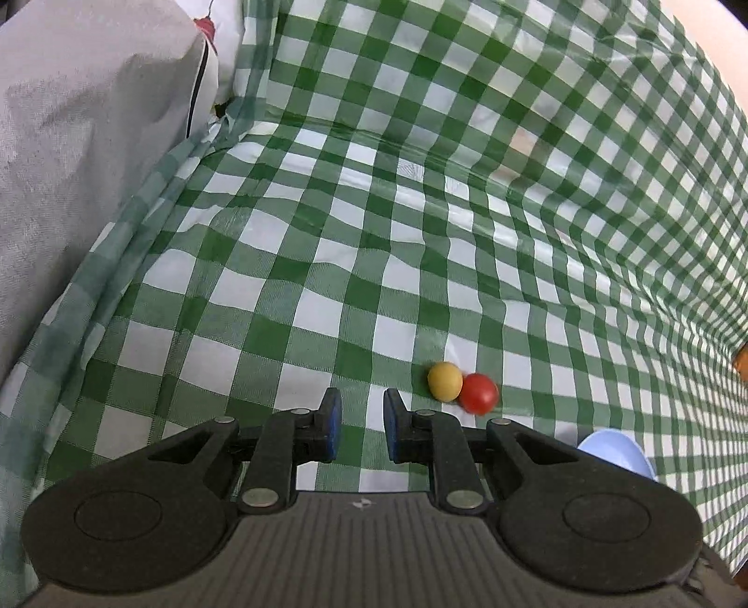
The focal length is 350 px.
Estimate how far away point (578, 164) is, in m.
0.383
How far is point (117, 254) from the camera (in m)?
0.191
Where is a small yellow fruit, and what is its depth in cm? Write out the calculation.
Location: (445, 376)
Endpoints: (427, 381), (462, 381)
Size in the image = 462 - 427 = 35 px
Physical size ~ 2.6 cm
Distance = focal length * physical size / size in the image = 350 * 2.6 / 35 = 26.0 cm
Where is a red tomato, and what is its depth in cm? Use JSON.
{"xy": [479, 395], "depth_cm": 24.9}
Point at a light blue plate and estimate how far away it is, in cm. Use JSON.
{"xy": [608, 444], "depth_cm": 25.9}
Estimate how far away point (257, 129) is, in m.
0.349
